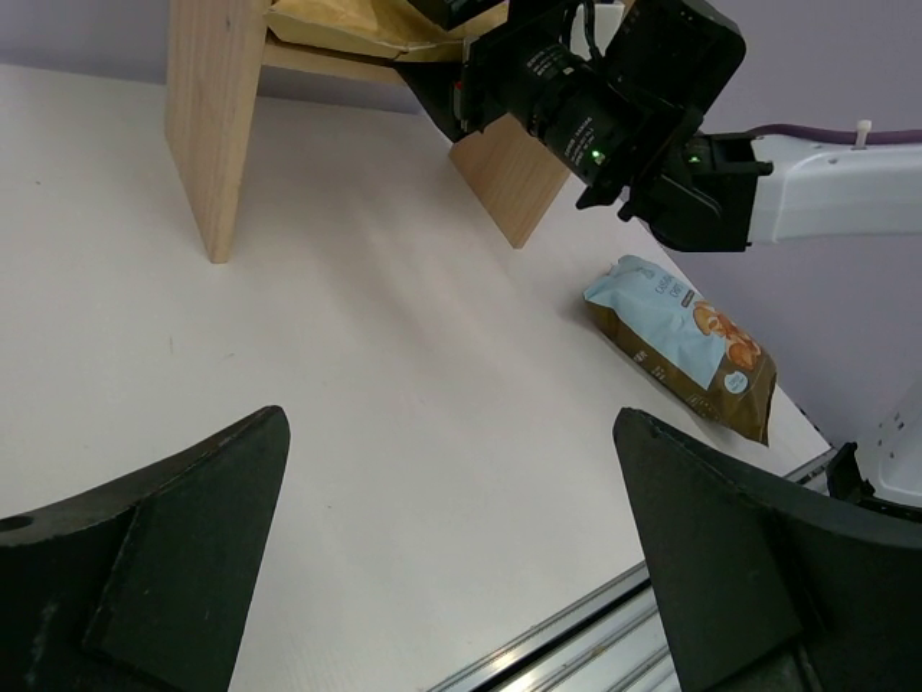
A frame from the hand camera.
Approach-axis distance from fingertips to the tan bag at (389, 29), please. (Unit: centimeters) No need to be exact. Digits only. 35
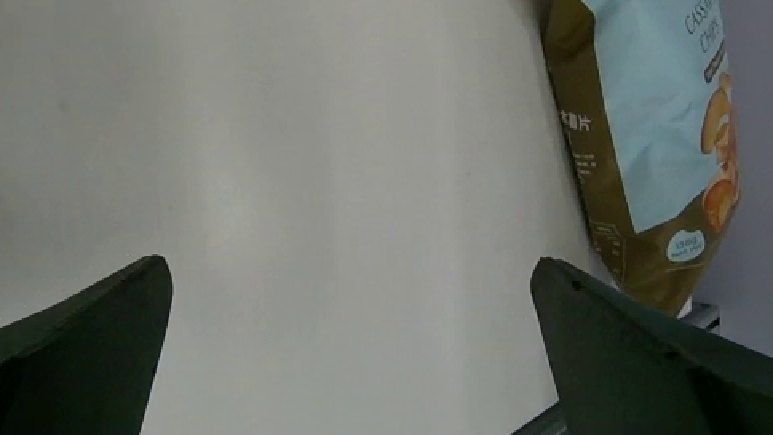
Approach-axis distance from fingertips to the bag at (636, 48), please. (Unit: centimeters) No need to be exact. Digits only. 21
